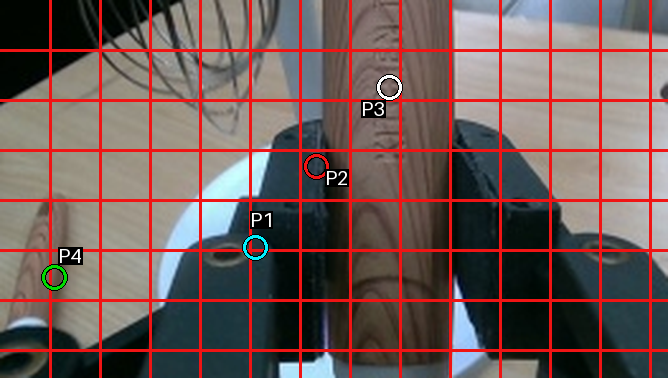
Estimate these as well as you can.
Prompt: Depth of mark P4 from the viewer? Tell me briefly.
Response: The z-distance from the camera to mark P4 is 32.4 cm.

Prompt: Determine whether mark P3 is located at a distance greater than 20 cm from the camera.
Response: no

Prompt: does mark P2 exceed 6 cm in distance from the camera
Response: yes

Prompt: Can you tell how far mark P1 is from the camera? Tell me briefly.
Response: The distance from the camera to mark P1 is 7.4 cm.

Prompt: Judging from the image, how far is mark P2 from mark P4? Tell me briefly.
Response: The distance separating mark P2 and mark P4 is roughly 28.9 cm.

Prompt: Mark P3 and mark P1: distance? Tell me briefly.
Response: A straight line from mark P3 to mark P1 would be 3.6 cm long.

